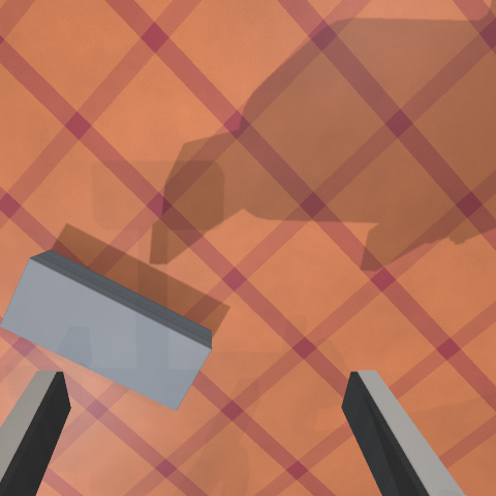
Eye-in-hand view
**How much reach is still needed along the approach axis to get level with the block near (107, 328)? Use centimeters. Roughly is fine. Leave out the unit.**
4

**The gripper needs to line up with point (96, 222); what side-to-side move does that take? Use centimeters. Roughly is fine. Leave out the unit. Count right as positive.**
-6

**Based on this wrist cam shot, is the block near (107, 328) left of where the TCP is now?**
yep

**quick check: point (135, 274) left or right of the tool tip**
left

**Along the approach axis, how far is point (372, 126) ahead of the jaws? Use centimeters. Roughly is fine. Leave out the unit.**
9

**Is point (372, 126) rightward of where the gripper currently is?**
yep

